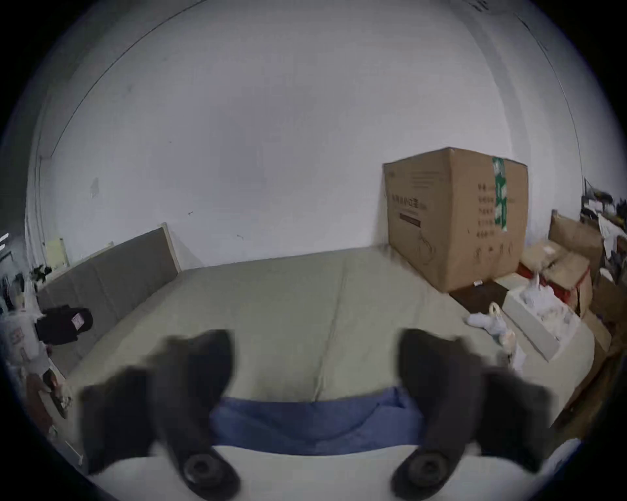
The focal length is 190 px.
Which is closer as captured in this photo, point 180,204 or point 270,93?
point 270,93

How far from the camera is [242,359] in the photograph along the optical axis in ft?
1.359

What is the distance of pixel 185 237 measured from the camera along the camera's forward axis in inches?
44.23

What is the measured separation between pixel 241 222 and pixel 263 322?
73.0cm

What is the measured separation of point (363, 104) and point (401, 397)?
129.9 centimetres

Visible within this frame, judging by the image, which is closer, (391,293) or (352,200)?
(391,293)

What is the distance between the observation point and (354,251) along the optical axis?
1082 millimetres

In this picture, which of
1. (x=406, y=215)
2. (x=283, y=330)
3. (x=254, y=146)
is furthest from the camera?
(x=254, y=146)

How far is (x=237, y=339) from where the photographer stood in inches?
19.38

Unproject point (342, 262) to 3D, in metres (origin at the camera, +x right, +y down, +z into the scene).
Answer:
(0.147, 0.062, 0.943)

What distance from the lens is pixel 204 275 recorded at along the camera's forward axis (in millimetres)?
1027

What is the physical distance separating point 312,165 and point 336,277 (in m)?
0.642

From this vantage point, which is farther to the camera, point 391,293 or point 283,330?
point 391,293

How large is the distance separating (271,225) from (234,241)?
11.00 inches

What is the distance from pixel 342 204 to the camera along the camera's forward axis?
1065mm

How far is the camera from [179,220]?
108.2cm

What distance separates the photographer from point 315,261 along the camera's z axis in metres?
1.012

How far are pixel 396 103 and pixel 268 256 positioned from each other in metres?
1.286

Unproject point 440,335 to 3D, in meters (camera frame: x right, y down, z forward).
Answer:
(0.343, 0.230, 0.389)

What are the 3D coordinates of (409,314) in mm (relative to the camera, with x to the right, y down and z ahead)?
(296, 196, 499)

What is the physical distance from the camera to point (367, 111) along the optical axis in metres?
0.867

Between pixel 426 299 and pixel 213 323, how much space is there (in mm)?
751

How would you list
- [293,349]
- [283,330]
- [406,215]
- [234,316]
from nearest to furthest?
1. [293,349]
2. [283,330]
3. [234,316]
4. [406,215]
